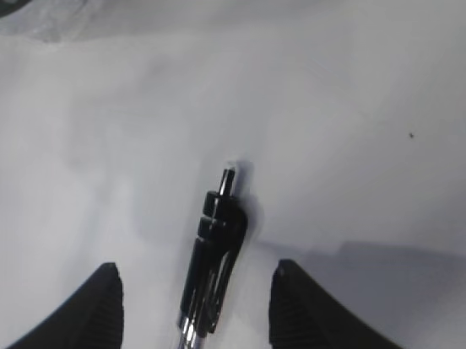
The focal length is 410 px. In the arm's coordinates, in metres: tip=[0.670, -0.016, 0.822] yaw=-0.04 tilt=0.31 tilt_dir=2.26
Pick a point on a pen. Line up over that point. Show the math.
Pen: at (223, 222)
Going straight down, the gripper lands at: (204, 250)
Offset right in the picture ≈ 0.006 m
Offset up in the picture ≈ 0.010 m
Picture right, in the arm's axes = (cos(yaw), sin(yaw)) = (cos(-0.04), sin(-0.04)) = (0.999, -0.040)
Picture up, in the arm's axes = (-sin(yaw), cos(yaw)) = (0.040, 0.999)
Move = offset right * picture right + offset up * picture up = 0.006 * (0.999, -0.040) + 0.010 * (0.040, 0.999) = (0.006, 0.010) m
Target = tip + move = (0.670, -0.016) + (0.006, 0.010) = (0.676, -0.006) m
Length of the move = sqrt(0.006^2 + 0.010^2) = 0.012 m
Lined up already (within 0.02 m)? 0.012 < 0.02, so yes
